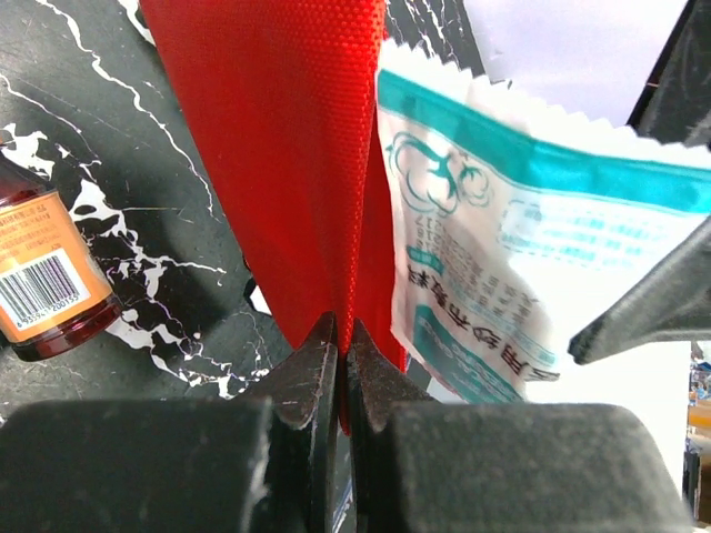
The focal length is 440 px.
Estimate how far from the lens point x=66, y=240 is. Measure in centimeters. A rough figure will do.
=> 17 cm
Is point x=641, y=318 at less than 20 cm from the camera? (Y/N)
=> Y
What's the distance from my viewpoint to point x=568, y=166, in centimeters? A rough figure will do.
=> 6 cm
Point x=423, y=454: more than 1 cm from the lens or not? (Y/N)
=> Y
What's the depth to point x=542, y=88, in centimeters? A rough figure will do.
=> 62 cm
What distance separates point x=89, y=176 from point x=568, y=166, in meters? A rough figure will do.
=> 0.23 m
